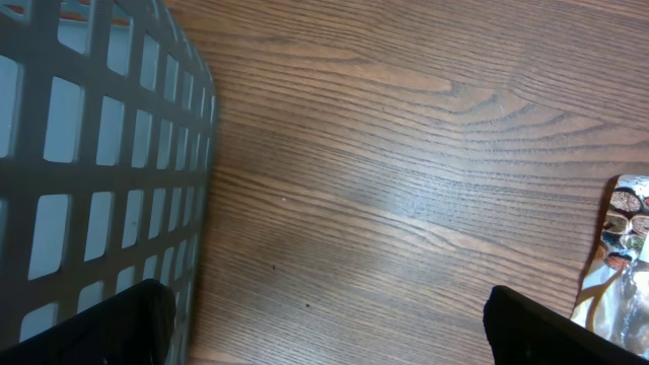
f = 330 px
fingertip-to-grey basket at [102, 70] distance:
115mm
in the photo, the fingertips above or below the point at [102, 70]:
below
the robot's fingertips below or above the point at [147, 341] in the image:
above
